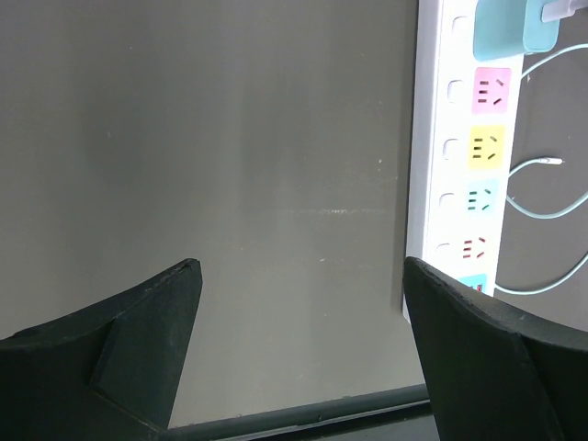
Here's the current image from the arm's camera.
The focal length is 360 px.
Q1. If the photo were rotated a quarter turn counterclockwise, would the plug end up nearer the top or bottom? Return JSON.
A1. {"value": "top"}

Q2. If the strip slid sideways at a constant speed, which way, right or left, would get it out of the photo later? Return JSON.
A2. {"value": "left"}

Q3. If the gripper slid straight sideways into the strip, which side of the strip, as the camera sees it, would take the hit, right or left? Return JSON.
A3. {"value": "left"}

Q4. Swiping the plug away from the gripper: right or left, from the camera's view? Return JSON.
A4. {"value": "right"}

